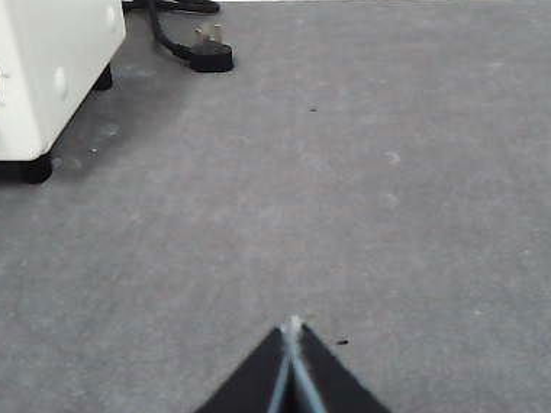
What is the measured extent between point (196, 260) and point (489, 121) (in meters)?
0.250

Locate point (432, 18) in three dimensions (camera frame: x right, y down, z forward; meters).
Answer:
(0.160, -0.192, 0.665)

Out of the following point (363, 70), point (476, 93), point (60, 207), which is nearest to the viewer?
point (60, 207)

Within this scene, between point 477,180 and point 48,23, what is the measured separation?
0.884 feet

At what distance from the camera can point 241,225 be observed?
14.41 inches

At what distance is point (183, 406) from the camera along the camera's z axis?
0.262 metres

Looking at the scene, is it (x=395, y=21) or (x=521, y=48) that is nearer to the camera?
(x=521, y=48)

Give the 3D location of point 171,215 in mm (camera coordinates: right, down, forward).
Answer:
(-59, 5, 375)

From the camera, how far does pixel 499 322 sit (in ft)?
0.975

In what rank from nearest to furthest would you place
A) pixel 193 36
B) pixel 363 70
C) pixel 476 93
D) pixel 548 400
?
1. pixel 548 400
2. pixel 476 93
3. pixel 363 70
4. pixel 193 36

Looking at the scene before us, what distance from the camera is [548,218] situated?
1.199ft

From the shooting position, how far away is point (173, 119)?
18.92 inches

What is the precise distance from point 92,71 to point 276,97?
139 mm

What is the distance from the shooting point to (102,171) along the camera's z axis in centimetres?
41.7

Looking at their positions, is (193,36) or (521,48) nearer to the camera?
(521,48)

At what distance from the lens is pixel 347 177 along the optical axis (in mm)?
408

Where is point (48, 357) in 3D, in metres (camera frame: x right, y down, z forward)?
(-0.098, 0.065, 0.286)

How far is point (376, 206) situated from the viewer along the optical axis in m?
0.380

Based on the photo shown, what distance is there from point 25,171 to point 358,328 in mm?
229

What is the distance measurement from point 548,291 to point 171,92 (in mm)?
327

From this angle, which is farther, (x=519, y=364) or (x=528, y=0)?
(x=528, y=0)

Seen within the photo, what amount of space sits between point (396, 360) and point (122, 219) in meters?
0.177

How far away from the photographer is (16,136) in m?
0.367
